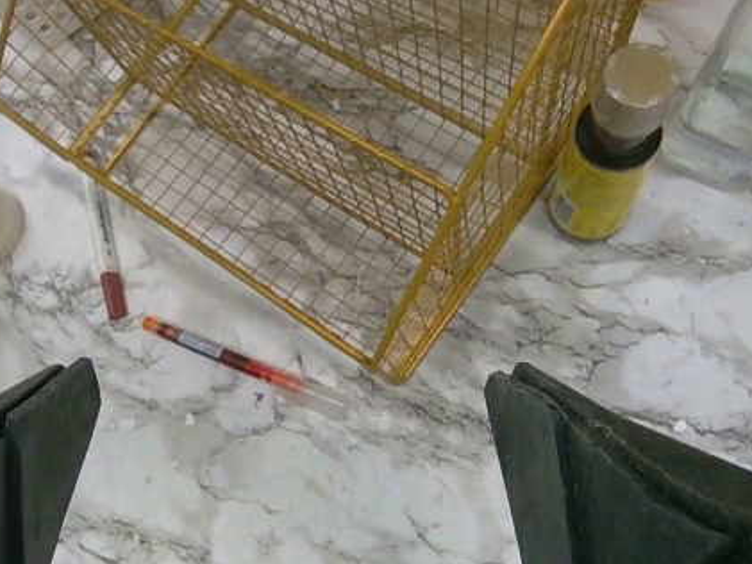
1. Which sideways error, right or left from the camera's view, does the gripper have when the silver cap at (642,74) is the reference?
Left.
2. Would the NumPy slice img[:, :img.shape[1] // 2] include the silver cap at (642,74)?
No.
